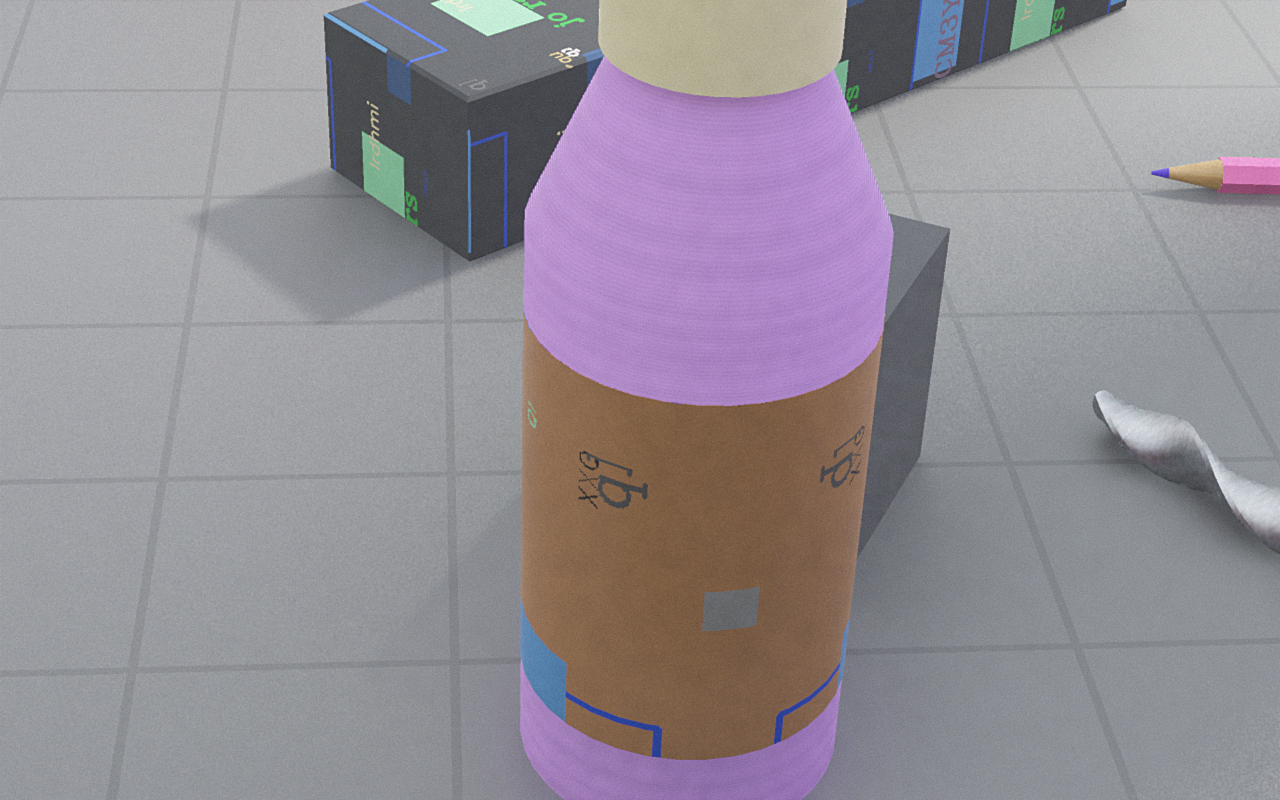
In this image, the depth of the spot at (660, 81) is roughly 26 centimeters.
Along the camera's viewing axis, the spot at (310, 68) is 52 centimeters out.
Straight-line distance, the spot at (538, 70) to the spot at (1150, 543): 15 centimeters.
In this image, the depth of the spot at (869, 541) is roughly 38 centimeters.
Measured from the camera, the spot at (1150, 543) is 38 centimeters away.
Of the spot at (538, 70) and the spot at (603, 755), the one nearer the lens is the spot at (603, 755).
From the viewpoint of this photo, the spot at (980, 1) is 52 centimeters away.
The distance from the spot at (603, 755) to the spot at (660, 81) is 10 centimeters.
